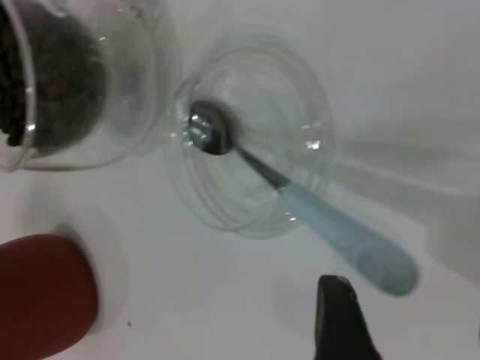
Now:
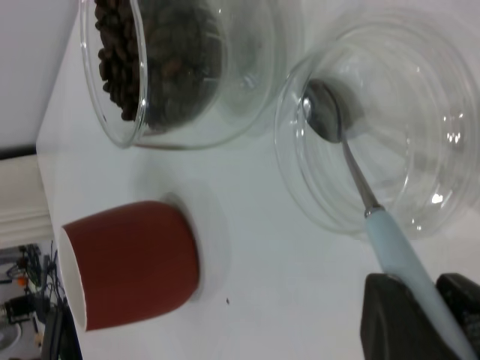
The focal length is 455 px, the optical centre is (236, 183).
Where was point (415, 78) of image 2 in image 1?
[282, 95]
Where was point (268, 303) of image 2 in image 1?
[171, 318]
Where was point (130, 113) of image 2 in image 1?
[16, 138]
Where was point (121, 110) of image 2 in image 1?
[6, 135]
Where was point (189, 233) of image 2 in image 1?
[84, 261]
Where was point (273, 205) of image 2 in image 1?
[169, 221]
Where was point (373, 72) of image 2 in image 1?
[248, 92]
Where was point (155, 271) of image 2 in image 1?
[50, 304]
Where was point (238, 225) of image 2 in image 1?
[135, 246]
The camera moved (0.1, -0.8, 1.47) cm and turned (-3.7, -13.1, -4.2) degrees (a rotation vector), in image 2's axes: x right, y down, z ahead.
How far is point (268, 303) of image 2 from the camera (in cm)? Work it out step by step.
Match in image 1: (171, 318)
Lens distortion: small
With the camera's turn undone = (171, 318) rotated by (3.7, 13.1, 4.2) degrees = (267, 284)
Shift in y = 284 - 303 = -19 px
Pixels from centre = 284 - 183 = 101 px
Depth = (focal length * move down - pixels from centre * move ahead) / shift = (455 * (-0.8) - 101 * 1.47) / (-19) = (-364 - 148.47) / (-19) = -512.47 / (-19) = 27.0 cm
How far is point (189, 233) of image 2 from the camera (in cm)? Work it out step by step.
Match in image 1: (84, 261)
Lens distortion: small
With the camera's turn undone = (84, 261) rotated by (3.7, 13.1, 4.2) degrees = (190, 221)
Shift in y = 221 - 233 = -12 px
Pixels from centre = 221 - 183 = 38 px
Depth = (focal length * move down - pixels from centre * move ahead) / shift = (455 * (-0.8) - 38 * 1.47) / (-12) = (-364 - 55.86) / (-12) = -419.86 / (-12) = 35.0 cm
